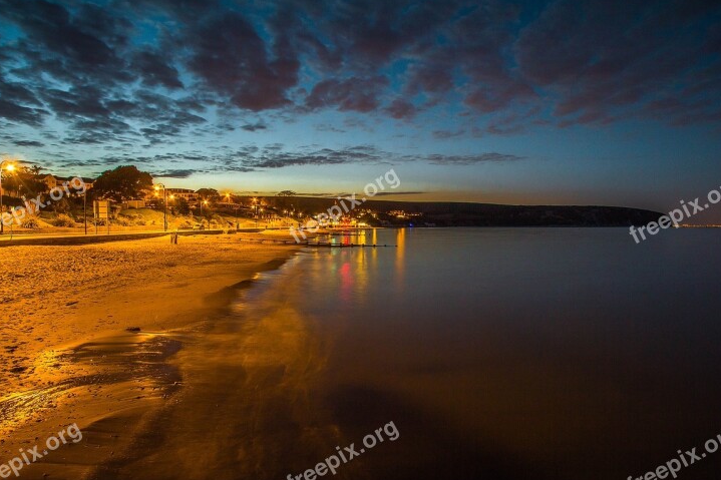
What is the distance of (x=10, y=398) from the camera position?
6.47 m

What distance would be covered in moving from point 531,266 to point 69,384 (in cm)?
3665

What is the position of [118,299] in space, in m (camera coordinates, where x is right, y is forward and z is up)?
(-8.36, 14.62, -2.06)

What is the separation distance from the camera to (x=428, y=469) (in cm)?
557

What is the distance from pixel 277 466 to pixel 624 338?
1223 cm

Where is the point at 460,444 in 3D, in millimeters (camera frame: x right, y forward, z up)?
(1517, 6253, -3092)

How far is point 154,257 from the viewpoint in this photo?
29156mm

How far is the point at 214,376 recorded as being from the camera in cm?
795

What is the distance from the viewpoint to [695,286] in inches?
993

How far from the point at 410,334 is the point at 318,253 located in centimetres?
3460

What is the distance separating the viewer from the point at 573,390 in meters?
8.52

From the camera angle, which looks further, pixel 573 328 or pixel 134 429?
pixel 573 328

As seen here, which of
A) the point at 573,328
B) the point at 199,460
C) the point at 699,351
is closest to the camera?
the point at 199,460

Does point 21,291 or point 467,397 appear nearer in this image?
point 467,397

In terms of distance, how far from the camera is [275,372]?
854 cm

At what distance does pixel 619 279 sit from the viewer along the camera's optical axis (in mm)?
28190

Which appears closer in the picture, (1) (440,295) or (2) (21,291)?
(2) (21,291)

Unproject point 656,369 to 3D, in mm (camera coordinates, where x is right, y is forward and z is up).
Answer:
(7287, 10080, -3191)

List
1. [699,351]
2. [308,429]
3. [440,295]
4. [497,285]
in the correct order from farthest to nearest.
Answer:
1. [497,285]
2. [440,295]
3. [699,351]
4. [308,429]

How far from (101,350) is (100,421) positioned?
3696 millimetres

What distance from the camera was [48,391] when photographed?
6779mm

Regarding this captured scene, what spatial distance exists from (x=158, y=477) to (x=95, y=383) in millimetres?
3283

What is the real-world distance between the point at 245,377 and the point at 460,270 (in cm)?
2767
